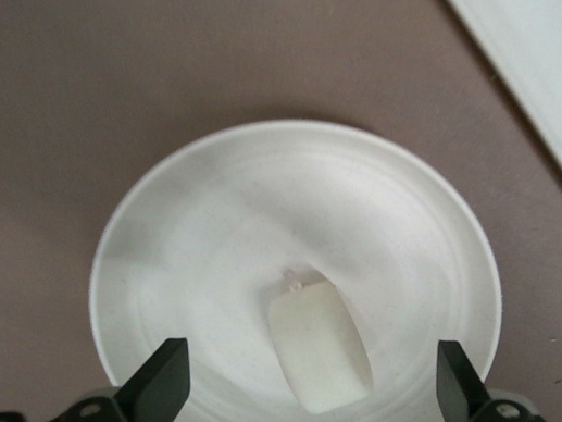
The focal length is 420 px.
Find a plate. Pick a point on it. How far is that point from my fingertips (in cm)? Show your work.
Where the fingertips would meet: pixel (312, 365), depth ≈ 16.4 cm
Plate: pixel (207, 202), depth ≈ 20.0 cm
Ahead = object depth − fingertip depth = 20.0 − 16.4 = 3.6 cm
Right of the fingertips ≈ -5.2 cm
Down from the fingertips ≈ -6.4 cm
Straight-line distance = √(ahead² + right² + down²) = √(3.6² + (-5.2)² + (-6.4)²) = 9.0 cm
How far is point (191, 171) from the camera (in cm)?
18.8
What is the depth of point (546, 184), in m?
0.212
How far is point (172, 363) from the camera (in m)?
0.136
